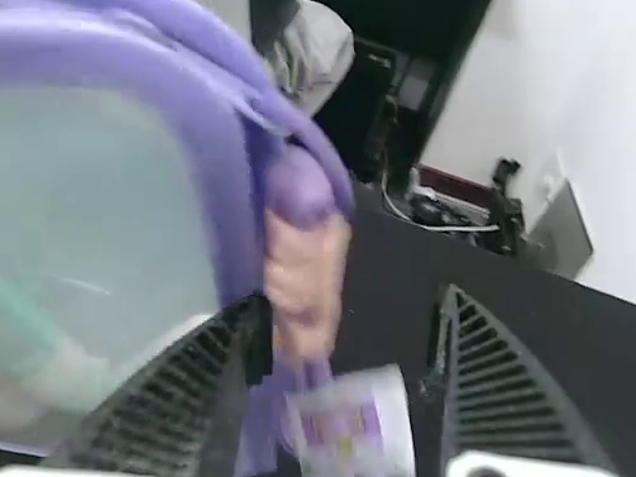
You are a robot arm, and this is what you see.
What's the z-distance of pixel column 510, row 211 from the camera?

1491 millimetres.

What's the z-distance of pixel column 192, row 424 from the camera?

92 millimetres.

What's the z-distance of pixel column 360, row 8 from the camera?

1498 millimetres.

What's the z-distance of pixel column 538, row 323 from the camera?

360 millimetres.

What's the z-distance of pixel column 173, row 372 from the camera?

102 millimetres.

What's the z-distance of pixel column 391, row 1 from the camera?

1479 millimetres.

